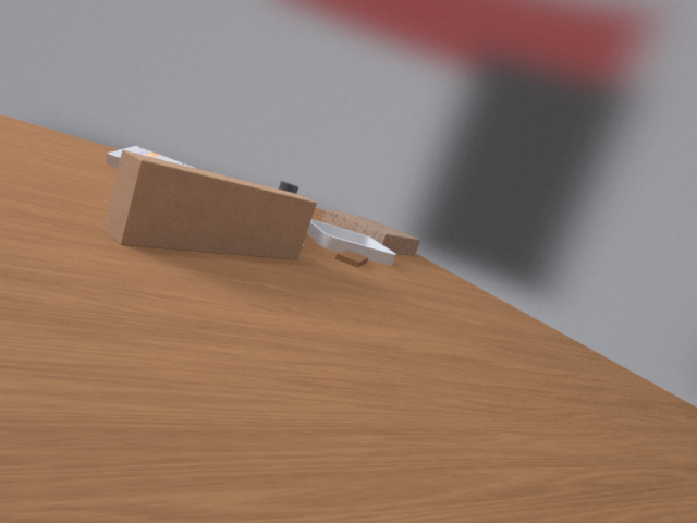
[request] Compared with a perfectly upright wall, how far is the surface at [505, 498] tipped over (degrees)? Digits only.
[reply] 90
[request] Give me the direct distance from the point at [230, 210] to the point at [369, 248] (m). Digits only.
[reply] 0.305
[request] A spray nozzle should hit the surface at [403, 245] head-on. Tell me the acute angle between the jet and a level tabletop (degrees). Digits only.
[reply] 0
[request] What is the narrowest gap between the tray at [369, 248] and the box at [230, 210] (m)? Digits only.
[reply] 0.132
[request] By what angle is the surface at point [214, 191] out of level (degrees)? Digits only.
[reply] 90
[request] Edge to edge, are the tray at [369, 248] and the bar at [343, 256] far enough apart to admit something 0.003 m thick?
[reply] Yes
